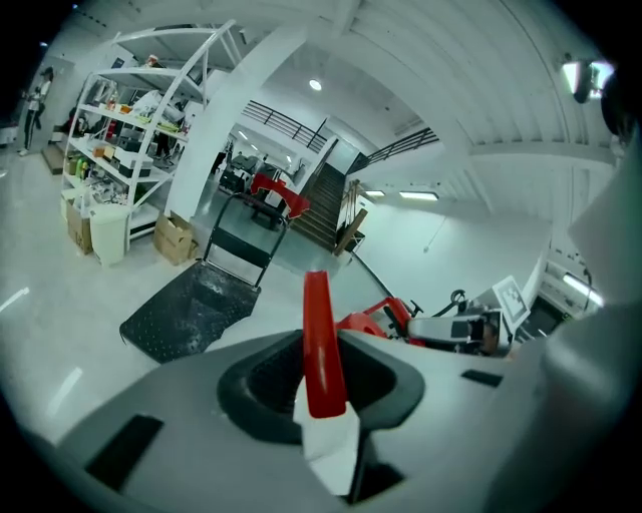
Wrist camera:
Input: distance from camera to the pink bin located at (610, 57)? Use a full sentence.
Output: The camera can't see the pink bin from here.
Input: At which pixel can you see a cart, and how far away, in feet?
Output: (191, 311), 2.4 ft
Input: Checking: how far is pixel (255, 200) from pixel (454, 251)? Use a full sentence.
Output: distance from pixel (255, 200) to pixel (454, 251) is roughly 10.1 ft
